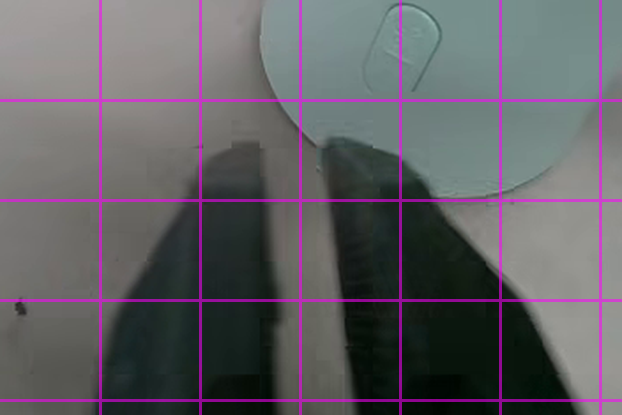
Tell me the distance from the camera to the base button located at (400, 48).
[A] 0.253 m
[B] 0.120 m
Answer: [B]
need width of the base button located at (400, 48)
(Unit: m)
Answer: 0.010 m
